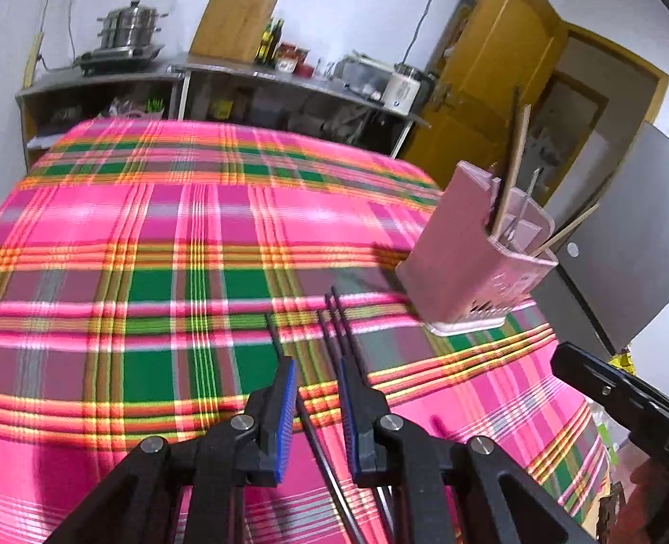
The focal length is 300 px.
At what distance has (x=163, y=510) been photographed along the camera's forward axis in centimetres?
4.2

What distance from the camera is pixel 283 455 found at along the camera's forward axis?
7.1 centimetres

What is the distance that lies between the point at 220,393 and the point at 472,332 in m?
0.262

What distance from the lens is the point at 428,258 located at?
28.8 centimetres

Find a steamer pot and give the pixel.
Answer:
(129,29)

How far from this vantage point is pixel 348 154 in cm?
56.3

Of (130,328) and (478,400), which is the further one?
(478,400)

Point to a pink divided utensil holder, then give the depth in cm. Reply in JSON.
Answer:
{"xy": [464, 259], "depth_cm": 24.5}

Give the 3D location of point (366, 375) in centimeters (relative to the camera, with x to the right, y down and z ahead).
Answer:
(2.5, 7.8, 21.5)

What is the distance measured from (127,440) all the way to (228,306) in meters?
0.124

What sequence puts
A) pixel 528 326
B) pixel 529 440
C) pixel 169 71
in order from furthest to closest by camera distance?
pixel 169 71, pixel 528 326, pixel 529 440

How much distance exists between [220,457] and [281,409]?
0.027 metres

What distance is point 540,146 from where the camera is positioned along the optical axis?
114.38 inches

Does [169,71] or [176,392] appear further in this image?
[169,71]

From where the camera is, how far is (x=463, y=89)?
1268mm

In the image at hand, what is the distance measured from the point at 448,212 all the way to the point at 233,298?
20.5 cm

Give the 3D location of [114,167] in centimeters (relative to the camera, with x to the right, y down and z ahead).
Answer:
(-27.4, -13.7, 28.2)

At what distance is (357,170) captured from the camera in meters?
0.507

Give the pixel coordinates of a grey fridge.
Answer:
(638, 240)

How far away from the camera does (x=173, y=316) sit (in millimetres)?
190
